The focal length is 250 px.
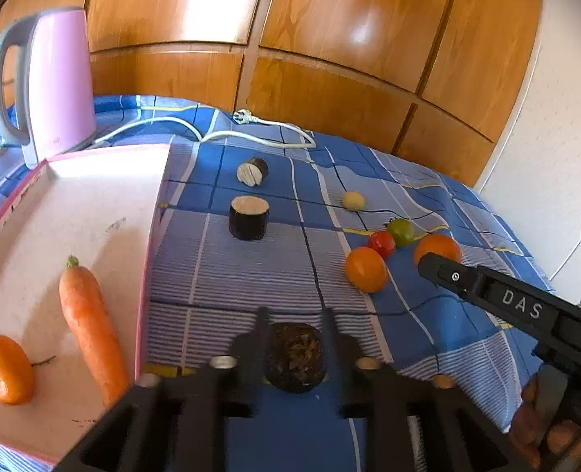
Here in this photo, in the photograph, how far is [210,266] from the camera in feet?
0.596

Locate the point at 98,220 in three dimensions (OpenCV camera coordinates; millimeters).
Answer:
(-173, -16, 178)

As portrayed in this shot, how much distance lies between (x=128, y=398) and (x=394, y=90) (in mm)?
628

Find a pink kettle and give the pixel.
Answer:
(51, 82)

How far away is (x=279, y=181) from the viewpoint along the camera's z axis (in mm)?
309

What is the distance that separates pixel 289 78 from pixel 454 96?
42.4 cm

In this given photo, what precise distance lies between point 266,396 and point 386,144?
0.593 metres

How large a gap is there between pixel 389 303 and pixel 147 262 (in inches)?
7.29

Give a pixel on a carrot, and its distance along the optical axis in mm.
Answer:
[90, 327], 92 mm

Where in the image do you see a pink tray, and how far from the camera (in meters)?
(92, 209), 0.186 meters

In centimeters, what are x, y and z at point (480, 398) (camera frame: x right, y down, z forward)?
(15.7, 13.2, 12.8)

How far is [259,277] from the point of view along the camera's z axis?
18.5cm

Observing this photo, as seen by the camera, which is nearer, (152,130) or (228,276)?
(228,276)

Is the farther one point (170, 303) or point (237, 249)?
point (237, 249)

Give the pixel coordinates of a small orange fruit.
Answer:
(6, 368)

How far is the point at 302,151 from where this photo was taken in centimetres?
40.2

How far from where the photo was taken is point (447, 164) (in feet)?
1.994

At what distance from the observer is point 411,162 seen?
554 mm

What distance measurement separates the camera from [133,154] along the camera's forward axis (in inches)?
9.16

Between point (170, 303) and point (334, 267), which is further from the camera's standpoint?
point (334, 267)

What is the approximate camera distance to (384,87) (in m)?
0.459

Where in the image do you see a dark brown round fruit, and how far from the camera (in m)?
(295,358), 0.112 m
